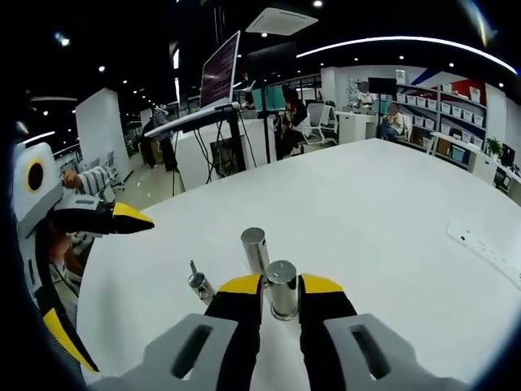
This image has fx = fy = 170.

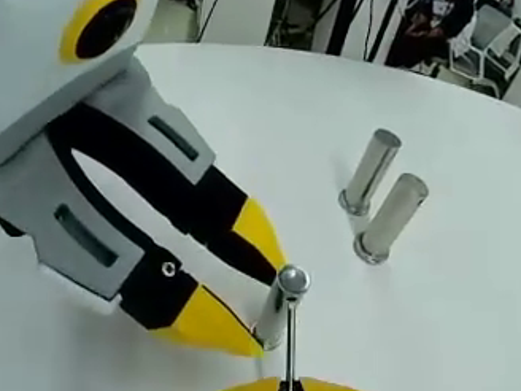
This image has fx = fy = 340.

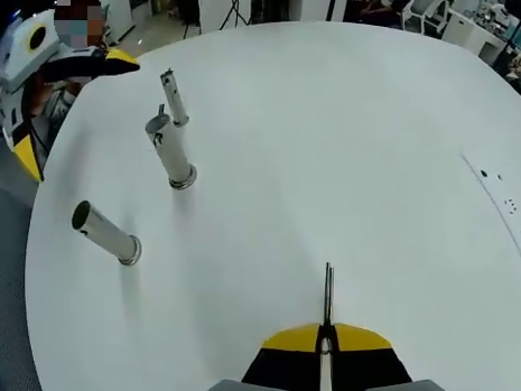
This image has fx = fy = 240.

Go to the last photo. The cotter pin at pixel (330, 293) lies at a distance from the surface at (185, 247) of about 111 mm.
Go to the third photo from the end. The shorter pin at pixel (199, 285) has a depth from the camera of 97 mm.
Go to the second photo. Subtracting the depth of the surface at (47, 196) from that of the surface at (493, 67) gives 2541 mm.
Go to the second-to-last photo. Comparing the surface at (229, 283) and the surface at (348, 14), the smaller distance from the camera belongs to the surface at (229, 283).
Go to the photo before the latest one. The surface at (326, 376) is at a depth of 156 mm.
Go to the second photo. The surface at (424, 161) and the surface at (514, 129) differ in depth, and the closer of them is the surface at (424, 161).
